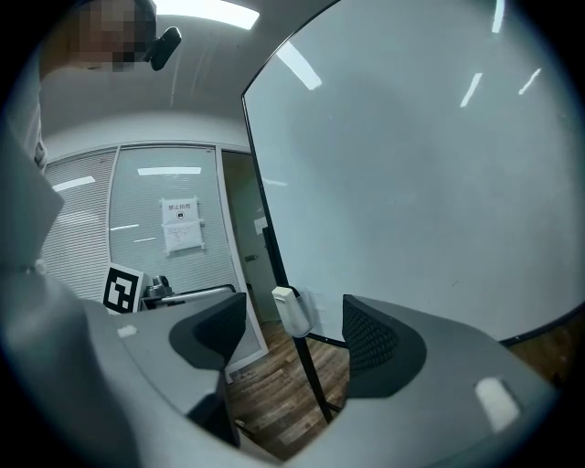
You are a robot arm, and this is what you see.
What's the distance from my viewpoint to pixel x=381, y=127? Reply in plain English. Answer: The depth of pixel x=381, y=127 is 15.9 cm.
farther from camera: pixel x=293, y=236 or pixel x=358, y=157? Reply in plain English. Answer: Of pixel x=293, y=236 and pixel x=358, y=157, the one with the larger depth is pixel x=293, y=236.
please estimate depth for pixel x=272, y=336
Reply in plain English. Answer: Pixel x=272, y=336 is at a depth of 149.6 cm.
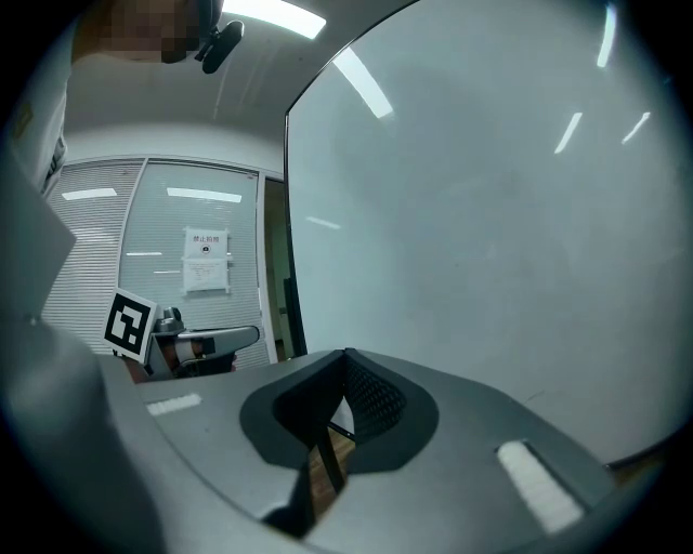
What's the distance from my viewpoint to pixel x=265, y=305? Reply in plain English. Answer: The depth of pixel x=265, y=305 is 122.0 cm.
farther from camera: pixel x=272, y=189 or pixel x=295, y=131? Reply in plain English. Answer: Of pixel x=272, y=189 and pixel x=295, y=131, the one with the larger depth is pixel x=272, y=189.
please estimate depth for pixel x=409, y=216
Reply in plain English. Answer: Pixel x=409, y=216 is at a depth of 16.4 cm.
